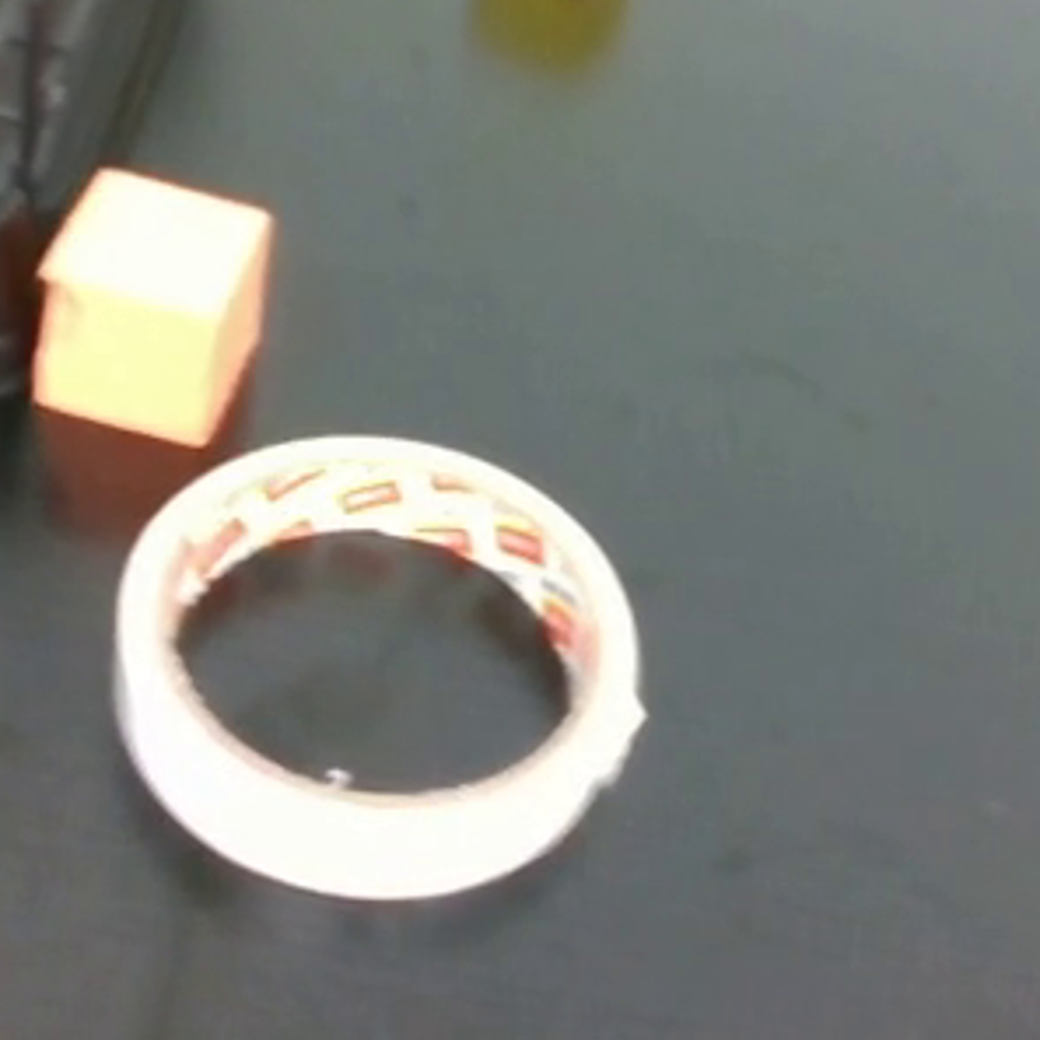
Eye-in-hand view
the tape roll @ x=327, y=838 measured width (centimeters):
9.4
